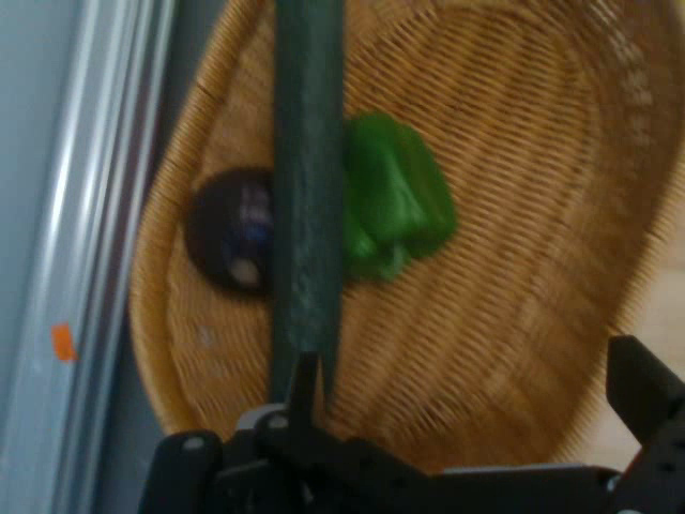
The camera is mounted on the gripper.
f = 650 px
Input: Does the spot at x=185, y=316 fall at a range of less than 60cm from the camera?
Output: Yes.
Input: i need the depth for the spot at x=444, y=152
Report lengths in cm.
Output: 39.3cm.
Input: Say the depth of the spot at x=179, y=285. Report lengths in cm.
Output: 38.1cm.
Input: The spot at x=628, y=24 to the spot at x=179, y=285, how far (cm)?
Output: 28.5cm.
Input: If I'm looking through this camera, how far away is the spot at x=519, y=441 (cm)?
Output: 34.0cm.
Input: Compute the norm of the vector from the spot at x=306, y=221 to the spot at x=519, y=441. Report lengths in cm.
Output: 16.0cm.
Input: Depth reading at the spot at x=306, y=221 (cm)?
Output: 33.3cm.
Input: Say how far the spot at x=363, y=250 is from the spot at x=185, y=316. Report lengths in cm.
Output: 11.5cm.
